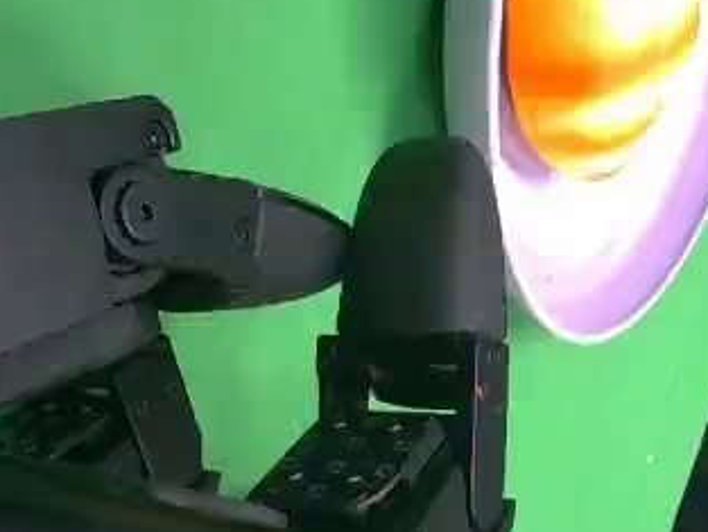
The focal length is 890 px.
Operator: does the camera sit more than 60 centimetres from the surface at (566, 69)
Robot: no
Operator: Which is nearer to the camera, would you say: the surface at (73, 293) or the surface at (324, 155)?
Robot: the surface at (73, 293)
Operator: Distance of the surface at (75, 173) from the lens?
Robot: 10.9 centimetres
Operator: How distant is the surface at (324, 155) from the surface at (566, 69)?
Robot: 6.7 centimetres
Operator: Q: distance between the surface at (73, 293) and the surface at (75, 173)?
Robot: 1.5 centimetres
